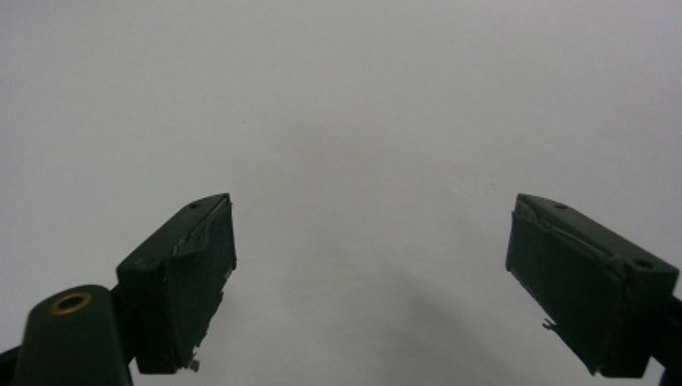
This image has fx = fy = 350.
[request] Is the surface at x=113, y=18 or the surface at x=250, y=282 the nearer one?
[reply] That would be the surface at x=250, y=282.
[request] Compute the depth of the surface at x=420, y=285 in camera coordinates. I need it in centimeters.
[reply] I'd estimate 13.0 cm.
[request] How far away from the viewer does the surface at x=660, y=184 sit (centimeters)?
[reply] Estimated at 17.1 cm.
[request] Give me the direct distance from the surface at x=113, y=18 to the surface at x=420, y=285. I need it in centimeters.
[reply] I get 21.2 cm.
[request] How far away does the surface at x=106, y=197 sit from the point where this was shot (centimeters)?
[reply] Its depth is about 13.5 cm.
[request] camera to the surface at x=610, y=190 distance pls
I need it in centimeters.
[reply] About 16.5 cm from the camera.
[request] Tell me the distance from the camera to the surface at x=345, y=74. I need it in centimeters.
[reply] Maybe 18.6 cm.
